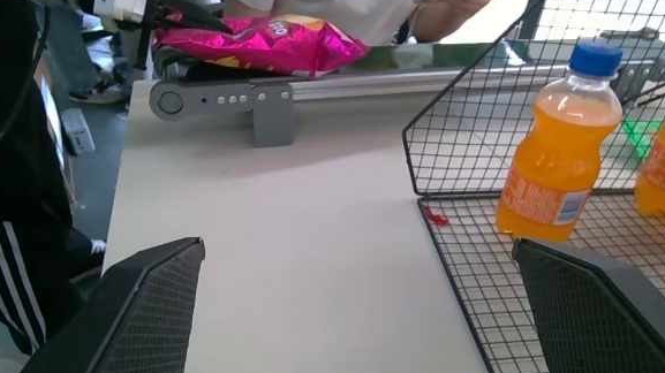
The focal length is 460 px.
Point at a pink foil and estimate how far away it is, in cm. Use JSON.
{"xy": [289, 45], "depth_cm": 44.7}
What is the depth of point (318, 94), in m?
0.48
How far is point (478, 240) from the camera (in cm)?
38.3
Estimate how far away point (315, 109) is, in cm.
57.1
